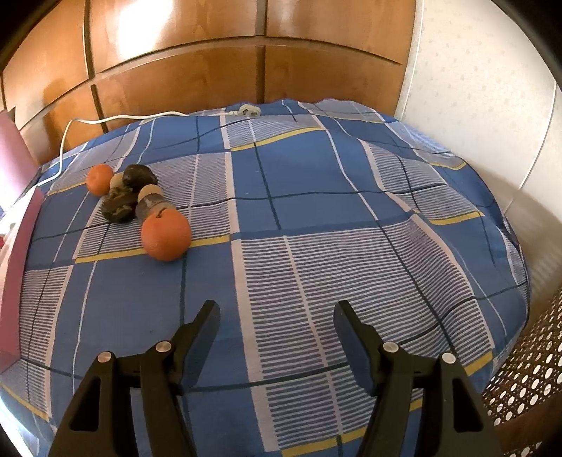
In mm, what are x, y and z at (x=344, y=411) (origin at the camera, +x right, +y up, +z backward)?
(37, -90, -88)

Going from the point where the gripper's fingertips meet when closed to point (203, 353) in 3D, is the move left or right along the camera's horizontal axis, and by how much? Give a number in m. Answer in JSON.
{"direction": "left", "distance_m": 0.033}

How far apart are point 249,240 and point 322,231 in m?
0.061

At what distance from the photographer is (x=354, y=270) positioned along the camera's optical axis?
0.154 meters

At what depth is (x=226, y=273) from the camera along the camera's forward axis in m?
0.147

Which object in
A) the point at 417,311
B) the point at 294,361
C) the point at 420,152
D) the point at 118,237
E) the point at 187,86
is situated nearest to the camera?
the point at 294,361

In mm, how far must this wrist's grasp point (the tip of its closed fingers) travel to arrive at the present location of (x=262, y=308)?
10

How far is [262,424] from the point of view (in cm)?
8.4

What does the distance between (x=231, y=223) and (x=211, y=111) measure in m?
0.329

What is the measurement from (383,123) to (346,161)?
0.846 feet

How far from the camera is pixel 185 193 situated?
0.206m

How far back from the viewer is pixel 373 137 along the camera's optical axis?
324 mm

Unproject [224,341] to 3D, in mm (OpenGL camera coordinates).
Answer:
(-30, -56, -115)

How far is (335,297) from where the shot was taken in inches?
5.45

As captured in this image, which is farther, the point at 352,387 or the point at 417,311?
the point at 417,311

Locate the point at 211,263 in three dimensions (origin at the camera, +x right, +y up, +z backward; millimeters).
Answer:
(-47, -13, -153)

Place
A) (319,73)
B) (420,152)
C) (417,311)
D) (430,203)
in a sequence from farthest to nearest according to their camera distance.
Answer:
1. (319,73)
2. (420,152)
3. (430,203)
4. (417,311)

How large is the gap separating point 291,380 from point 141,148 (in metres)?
0.366

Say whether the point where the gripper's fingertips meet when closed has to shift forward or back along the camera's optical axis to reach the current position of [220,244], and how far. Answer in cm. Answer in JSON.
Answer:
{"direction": "forward", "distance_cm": 3.5}

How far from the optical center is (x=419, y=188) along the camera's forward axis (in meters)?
0.213

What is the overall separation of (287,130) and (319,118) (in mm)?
144

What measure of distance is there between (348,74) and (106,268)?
23.15 inches

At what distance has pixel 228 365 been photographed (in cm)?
10.5

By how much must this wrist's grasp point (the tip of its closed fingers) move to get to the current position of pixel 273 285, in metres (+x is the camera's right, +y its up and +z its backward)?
(-0.003, 0.009, -0.014)

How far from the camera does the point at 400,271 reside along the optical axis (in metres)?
0.154

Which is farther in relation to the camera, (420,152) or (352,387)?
(420,152)

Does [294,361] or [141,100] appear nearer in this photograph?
[294,361]
